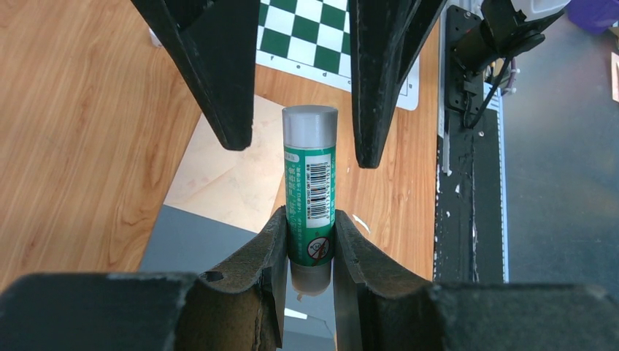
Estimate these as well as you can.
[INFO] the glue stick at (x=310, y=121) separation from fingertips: 2 in
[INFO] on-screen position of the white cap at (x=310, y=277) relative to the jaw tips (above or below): below
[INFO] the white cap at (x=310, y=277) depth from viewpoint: 5 in
